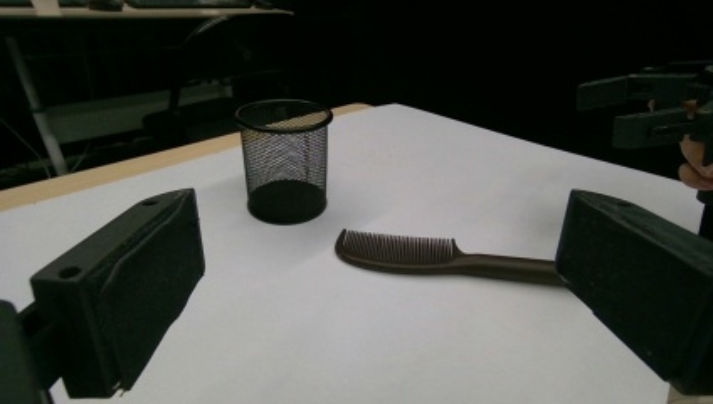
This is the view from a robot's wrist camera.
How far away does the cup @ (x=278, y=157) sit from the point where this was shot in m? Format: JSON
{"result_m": 0.320}
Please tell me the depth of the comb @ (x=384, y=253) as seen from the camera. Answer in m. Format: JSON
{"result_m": 0.320}
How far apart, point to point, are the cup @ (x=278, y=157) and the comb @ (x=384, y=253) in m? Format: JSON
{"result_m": 0.125}
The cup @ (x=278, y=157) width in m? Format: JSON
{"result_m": 0.076}
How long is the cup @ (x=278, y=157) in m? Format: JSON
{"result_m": 0.125}
